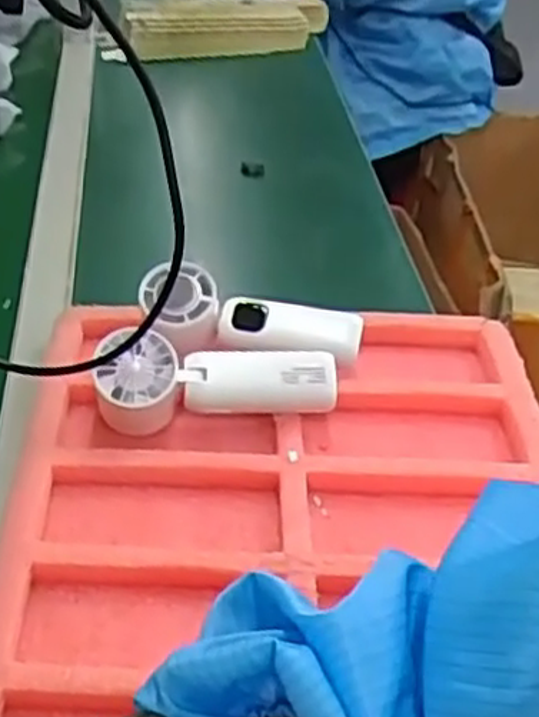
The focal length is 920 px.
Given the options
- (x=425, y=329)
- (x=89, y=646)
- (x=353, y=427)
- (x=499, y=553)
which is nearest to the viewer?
(x=499, y=553)

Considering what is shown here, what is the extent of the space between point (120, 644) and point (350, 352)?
273 millimetres

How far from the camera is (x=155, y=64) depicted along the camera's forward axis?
3.816ft

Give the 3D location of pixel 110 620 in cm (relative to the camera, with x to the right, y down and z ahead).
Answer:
(-8.5, 14.0, 47.8)

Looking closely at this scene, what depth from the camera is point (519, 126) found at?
1603 mm

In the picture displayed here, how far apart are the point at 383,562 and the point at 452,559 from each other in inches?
1.04

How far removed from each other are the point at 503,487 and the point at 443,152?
1.195m

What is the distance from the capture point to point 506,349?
2.259 ft

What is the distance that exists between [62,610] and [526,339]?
0.775m

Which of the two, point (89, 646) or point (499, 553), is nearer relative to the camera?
point (499, 553)

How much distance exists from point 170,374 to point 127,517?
94 mm

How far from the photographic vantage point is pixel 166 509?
1.808 feet

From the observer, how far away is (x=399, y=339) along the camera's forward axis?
2.300 feet

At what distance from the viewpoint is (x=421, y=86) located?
1.521m

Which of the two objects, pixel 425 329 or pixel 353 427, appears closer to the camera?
pixel 353 427

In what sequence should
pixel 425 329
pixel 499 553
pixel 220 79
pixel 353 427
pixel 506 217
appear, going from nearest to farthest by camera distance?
pixel 499 553
pixel 353 427
pixel 425 329
pixel 220 79
pixel 506 217

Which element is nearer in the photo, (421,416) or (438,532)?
(438,532)

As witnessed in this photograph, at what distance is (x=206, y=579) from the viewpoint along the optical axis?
1.636 feet

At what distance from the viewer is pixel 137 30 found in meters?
1.178

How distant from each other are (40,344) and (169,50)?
61.2 centimetres

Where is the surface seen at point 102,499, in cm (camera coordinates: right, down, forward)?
(-10.2, 8.6, 55.5)

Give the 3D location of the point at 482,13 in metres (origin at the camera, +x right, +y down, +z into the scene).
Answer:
(0.332, -0.536, 1.560)

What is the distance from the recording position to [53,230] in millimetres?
831
